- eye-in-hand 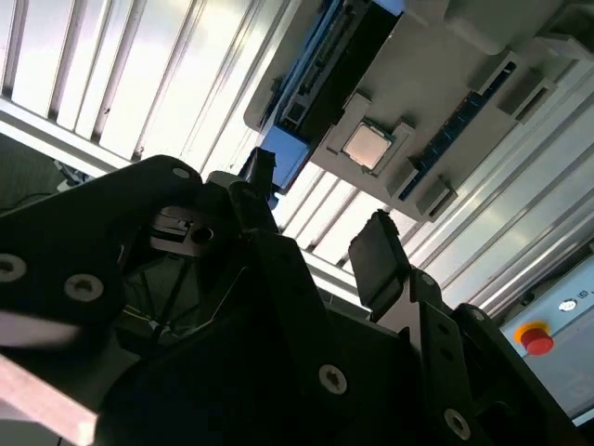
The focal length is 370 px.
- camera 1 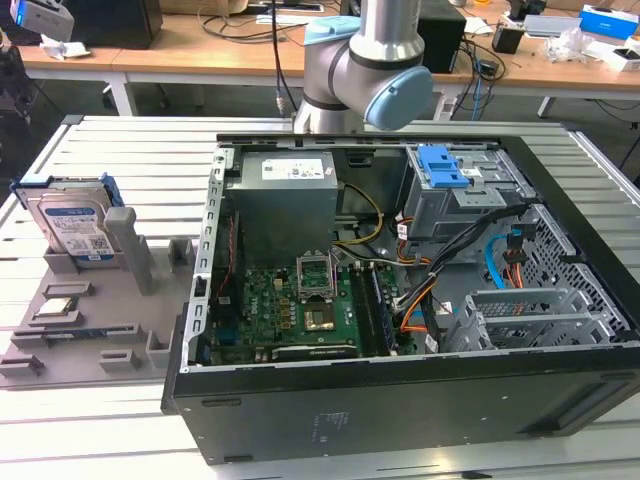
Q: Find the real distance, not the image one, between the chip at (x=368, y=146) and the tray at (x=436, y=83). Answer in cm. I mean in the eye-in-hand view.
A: Roughly 7.5 cm.
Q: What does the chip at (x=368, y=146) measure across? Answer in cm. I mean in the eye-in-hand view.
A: Probably around 3.2 cm.
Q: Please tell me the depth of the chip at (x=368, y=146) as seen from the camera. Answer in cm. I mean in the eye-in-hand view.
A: The camera is 32.4 cm from the chip at (x=368, y=146).
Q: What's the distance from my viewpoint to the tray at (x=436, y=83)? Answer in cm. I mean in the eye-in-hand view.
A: Looks like 30.2 cm.
